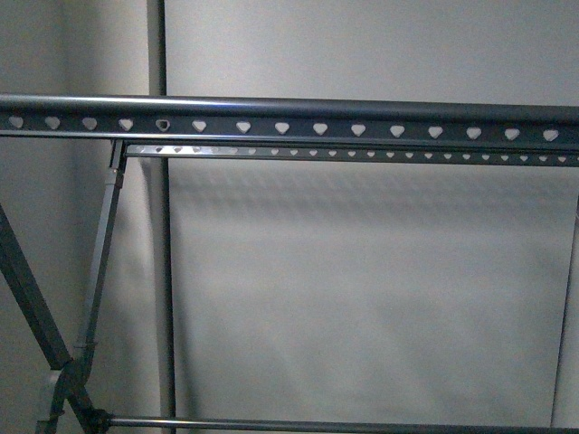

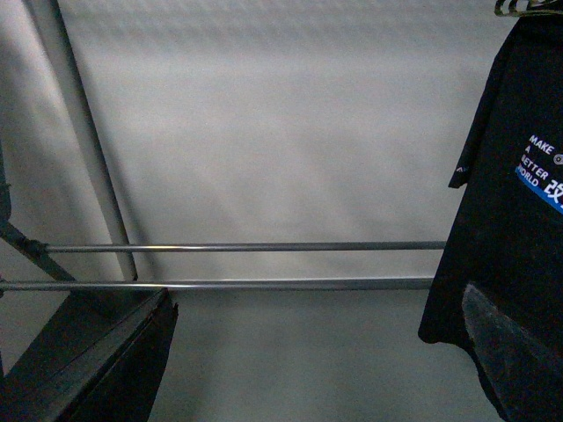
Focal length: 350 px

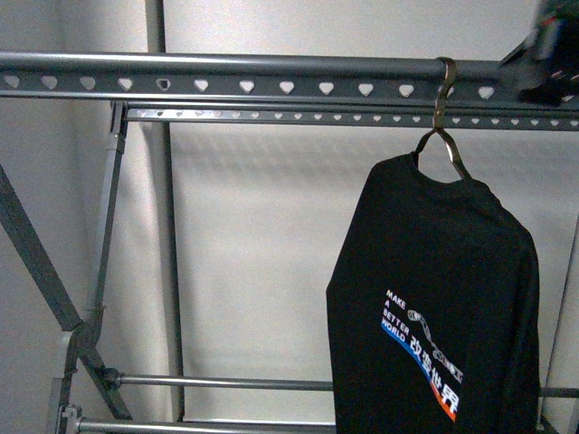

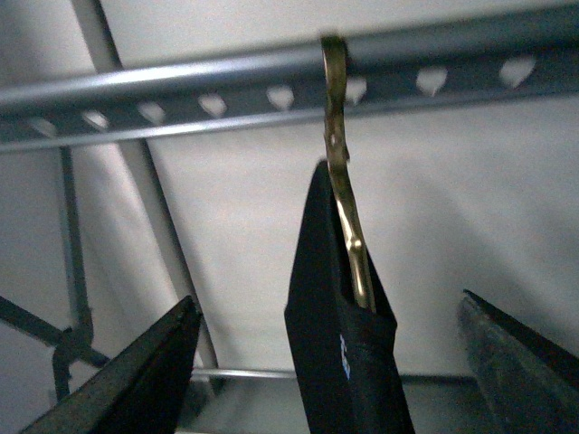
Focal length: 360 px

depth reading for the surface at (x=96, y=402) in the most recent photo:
6.4 cm
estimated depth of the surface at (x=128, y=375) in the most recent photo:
7.0 cm
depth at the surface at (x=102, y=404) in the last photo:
6.3 cm
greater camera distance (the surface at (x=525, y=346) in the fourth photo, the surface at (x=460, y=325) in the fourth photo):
the surface at (x=460, y=325) in the fourth photo
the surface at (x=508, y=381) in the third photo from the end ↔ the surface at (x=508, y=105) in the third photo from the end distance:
67.0 cm
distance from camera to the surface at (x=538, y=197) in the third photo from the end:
58.7 cm
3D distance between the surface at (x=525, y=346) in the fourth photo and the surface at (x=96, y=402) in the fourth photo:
8.5 cm
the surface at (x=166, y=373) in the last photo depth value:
8.1 cm
